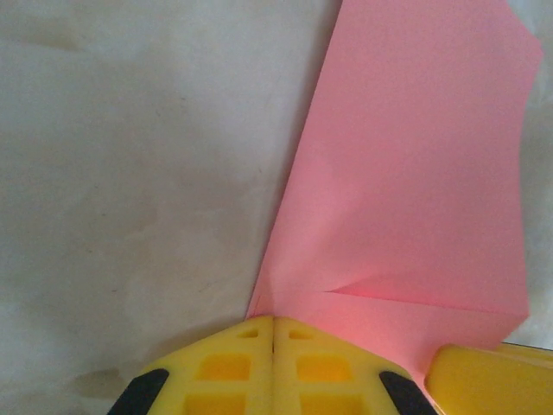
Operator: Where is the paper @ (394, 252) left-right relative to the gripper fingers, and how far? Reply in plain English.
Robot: Probably 1.6 inches to the right.
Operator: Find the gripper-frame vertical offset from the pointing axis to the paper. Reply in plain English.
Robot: That's 0.4 inches up, gripper frame.
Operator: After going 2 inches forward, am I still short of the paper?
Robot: no
